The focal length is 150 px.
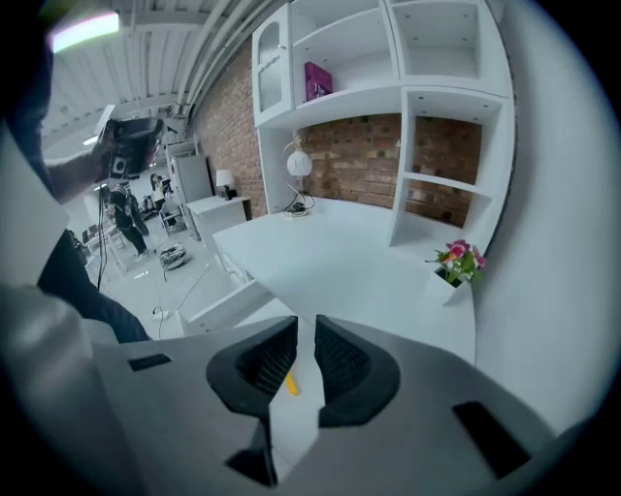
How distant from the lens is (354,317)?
0.277 meters

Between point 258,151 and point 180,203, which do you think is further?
point 180,203

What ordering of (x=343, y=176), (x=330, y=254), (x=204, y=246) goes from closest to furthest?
(x=330, y=254) < (x=343, y=176) < (x=204, y=246)

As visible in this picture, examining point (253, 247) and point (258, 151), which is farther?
point (258, 151)

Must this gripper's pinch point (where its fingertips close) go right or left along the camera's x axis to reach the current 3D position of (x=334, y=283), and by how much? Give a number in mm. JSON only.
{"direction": "right", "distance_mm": 67}

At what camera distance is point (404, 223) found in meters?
0.589

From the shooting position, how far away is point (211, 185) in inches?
91.36

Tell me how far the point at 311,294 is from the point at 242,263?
269 millimetres

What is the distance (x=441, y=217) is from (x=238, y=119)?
1941 mm

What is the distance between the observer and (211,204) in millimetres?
1554

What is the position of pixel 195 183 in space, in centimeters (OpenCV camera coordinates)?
(-202.0, -110.2, 205.1)

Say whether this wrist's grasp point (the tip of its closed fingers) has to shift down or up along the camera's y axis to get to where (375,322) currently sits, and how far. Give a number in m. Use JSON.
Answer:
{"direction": "down", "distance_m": 0.100}

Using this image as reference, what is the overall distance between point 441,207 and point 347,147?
56.3 centimetres

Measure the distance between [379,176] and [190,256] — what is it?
106.12 inches

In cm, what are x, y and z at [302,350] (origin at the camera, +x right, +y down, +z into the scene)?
(-2.3, 27.4, 33.7)

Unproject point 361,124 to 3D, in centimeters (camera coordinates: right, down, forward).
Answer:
(25.5, -61.7, 58.9)

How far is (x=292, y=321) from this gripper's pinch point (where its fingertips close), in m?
0.011

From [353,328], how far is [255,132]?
1593mm

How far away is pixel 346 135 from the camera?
26.12 inches

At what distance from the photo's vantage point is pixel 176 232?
2.909 metres

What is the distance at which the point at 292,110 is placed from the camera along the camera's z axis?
1.567 feet

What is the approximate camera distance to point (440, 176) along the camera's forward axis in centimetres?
47.6

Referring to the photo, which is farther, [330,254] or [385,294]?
[330,254]

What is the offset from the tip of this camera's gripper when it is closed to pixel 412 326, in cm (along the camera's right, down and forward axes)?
(21.3, 11.1, 13.1)

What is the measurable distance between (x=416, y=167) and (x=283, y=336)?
2.570 feet

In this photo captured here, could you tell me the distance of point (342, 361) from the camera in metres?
0.075

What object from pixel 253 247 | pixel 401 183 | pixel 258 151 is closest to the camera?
pixel 401 183
